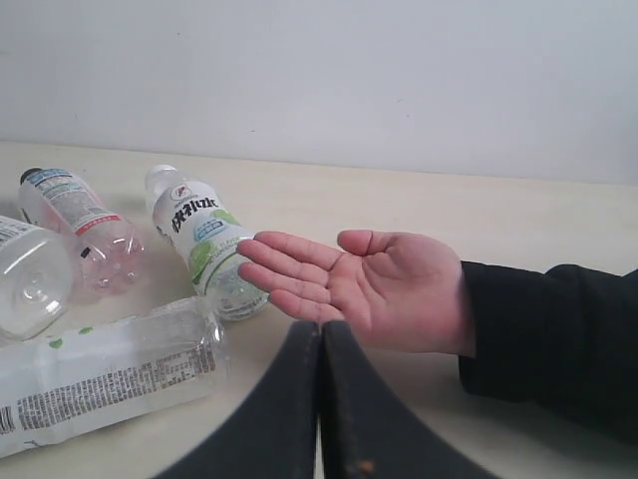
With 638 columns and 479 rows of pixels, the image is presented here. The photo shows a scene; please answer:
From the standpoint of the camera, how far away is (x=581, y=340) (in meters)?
0.261

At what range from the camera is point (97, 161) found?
2.139ft

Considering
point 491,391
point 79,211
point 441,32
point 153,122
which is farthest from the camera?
point 153,122

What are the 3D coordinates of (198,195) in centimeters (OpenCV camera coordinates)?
(-11.0, -2.3, 45.4)

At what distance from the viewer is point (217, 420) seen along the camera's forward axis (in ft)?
1.075

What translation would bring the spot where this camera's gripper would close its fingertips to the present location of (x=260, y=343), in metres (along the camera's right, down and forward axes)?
(-0.044, 0.066, 0.267)

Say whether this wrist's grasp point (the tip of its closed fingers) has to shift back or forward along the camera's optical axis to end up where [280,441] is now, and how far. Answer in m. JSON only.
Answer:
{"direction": "back", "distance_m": 0.052}

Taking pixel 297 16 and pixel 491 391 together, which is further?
pixel 297 16

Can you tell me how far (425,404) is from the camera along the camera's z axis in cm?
34.8

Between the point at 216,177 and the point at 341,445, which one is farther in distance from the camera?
the point at 216,177

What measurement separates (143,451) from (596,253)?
0.473 meters

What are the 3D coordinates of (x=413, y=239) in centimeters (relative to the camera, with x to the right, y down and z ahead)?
(5.9, 1.2, 30.2)

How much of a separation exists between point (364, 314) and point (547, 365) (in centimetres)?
10.1

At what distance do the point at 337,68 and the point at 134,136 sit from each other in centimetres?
29.5

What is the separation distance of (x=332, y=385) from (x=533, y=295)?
0.220 m

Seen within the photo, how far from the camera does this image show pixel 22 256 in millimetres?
343

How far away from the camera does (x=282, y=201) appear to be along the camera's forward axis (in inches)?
23.14

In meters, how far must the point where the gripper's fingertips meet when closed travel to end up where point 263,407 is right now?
0.043

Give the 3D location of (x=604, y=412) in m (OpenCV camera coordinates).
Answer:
(0.156, 0.105, 0.270)

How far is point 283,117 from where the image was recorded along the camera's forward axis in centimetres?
64.9

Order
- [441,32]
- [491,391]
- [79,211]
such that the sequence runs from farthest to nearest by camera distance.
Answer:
[441,32] > [79,211] > [491,391]

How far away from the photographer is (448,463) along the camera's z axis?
64 mm

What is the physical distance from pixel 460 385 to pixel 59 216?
34.3 cm

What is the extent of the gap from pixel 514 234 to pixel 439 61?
224mm

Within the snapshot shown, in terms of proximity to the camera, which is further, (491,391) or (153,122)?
(153,122)

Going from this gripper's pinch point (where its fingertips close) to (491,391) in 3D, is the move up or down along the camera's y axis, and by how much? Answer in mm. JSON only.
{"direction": "down", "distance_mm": 69}

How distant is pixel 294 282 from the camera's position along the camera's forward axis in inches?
11.72
